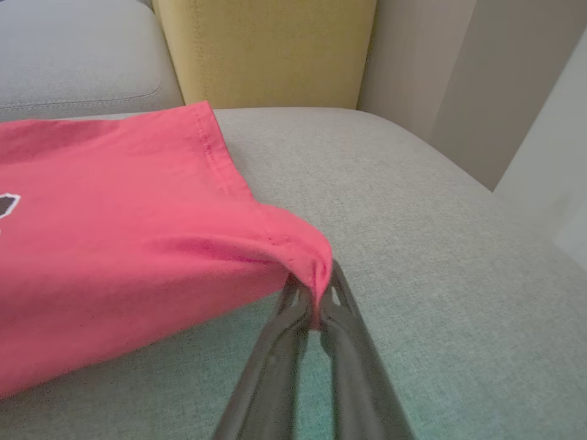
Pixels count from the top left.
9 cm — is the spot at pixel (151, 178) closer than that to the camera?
No
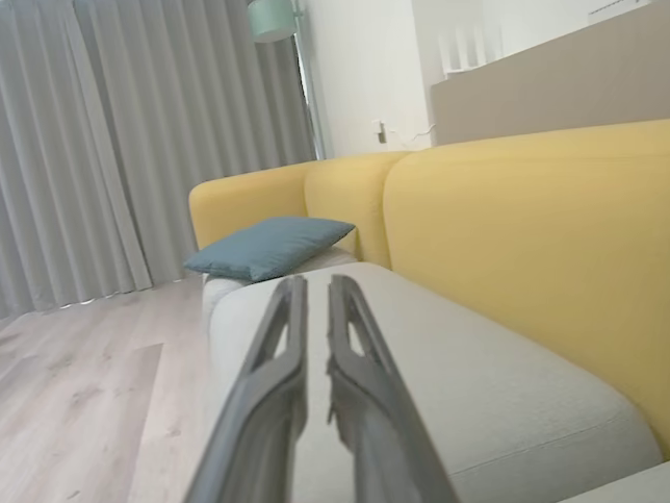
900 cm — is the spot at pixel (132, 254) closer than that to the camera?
Yes
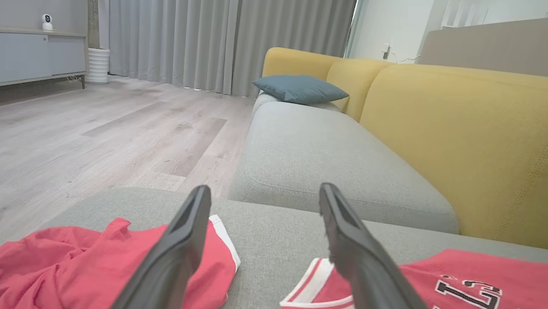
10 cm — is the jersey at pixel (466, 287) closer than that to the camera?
No
